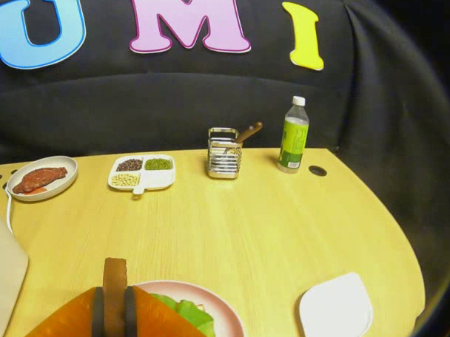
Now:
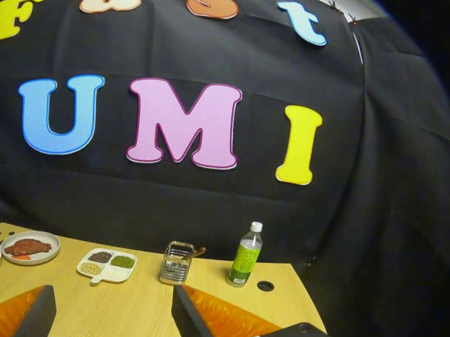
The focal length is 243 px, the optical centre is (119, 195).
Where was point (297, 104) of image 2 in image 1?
[292, 2]
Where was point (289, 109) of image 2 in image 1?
[285, 4]
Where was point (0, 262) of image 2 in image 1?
[12, 206]
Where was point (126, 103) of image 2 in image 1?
[118, 1]
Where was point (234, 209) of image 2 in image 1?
[259, 92]
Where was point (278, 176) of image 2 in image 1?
[293, 60]
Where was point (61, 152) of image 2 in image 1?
[52, 62]
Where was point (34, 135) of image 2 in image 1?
[14, 55]
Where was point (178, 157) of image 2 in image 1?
[188, 43]
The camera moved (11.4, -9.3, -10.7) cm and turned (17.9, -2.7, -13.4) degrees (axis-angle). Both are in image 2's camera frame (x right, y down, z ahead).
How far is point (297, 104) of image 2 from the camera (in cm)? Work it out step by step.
Same point in image 1: (292, 2)
Lens distortion: too large to triangulate
Estimated depth ~ 56.3 cm
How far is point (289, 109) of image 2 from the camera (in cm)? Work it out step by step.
Same point in image 1: (285, 4)
Lens distortion: too large to triangulate
Estimated depth ~ 57.8 cm
